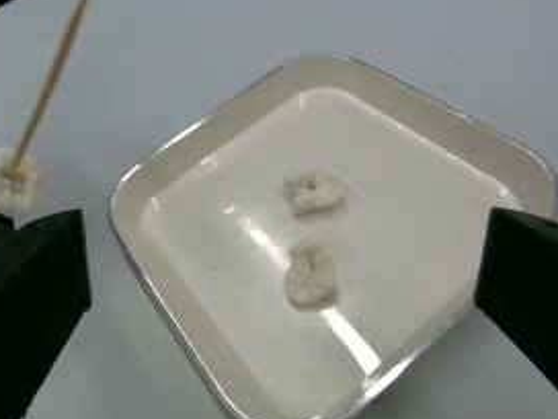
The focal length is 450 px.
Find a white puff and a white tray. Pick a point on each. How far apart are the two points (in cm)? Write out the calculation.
White puff: pixel (7, 194), depth ≈ 15.3 cm
White tray: pixel (298, 366), depth ≈ 16.2 cm
Gap across the image ≈ 11.9 cm
Depth gap = 16.2 - 15.3 = 0.9 cm
Distance = √(gap across the image² + depth gap²) = √(11.9² + 0.9²) = 11.9 cm
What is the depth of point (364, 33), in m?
0.274
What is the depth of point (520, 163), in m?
0.175
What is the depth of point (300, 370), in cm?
16.1
